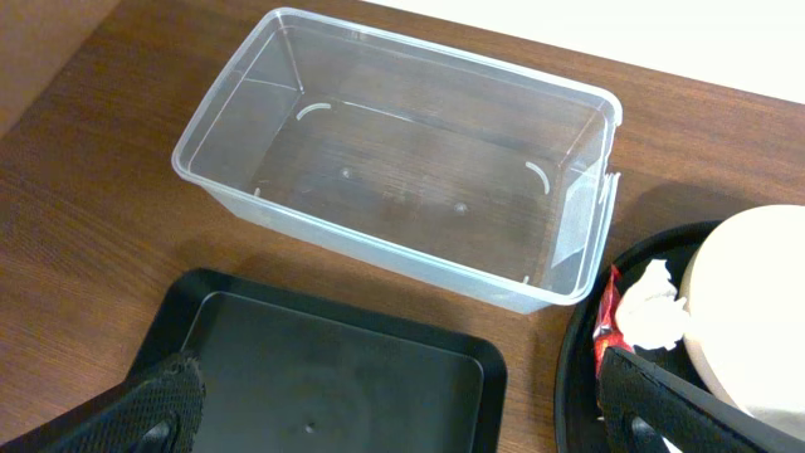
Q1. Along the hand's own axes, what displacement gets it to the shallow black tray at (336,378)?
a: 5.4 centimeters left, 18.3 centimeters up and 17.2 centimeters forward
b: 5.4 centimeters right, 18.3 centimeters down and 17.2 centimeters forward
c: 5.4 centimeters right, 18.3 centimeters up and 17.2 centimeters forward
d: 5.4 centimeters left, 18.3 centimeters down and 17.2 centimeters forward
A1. d

